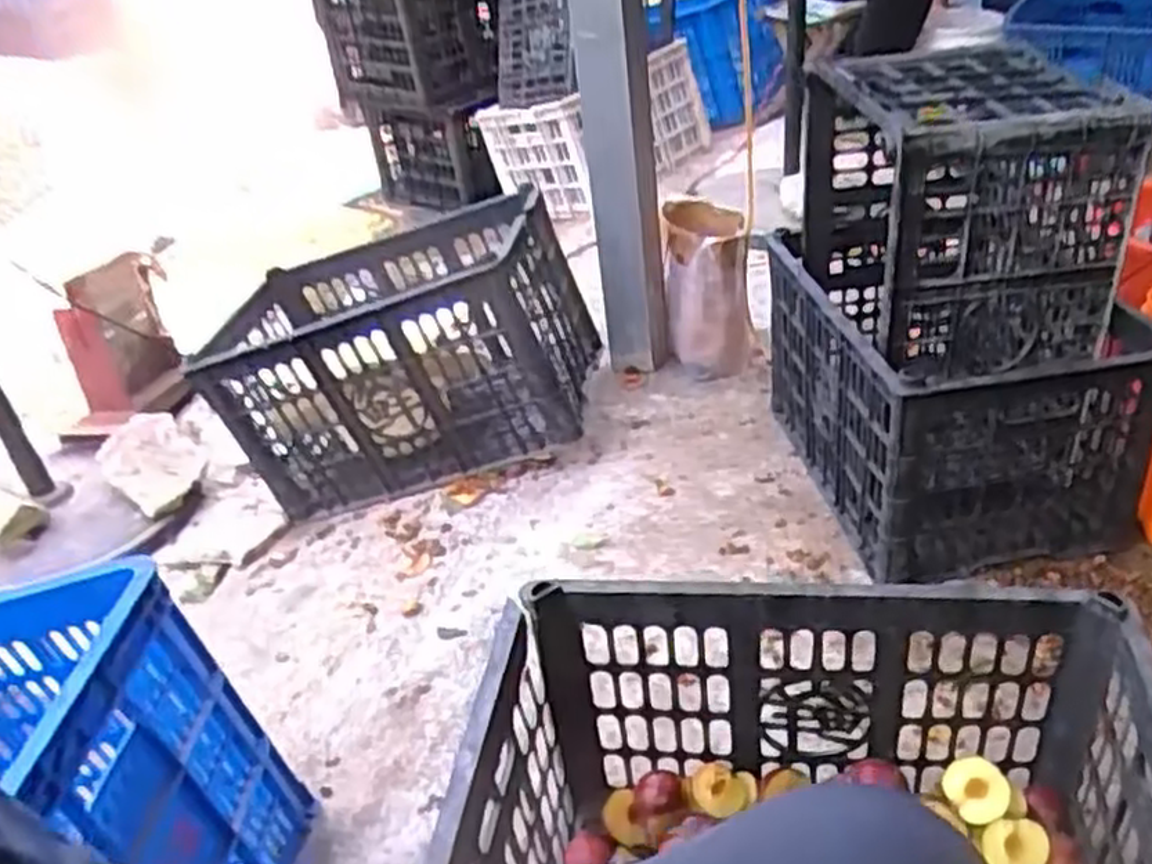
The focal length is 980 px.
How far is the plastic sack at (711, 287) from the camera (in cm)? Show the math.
Endpoints: (702, 199), (712, 379)
Real span ≈ 29.5 cm
Span in pixels = √((712 - 702)² + (379 - 199)²) = 180 px
Depth = focal length · real span / span in pixels = 980 · 29.5 / 180 = 160.6 cm
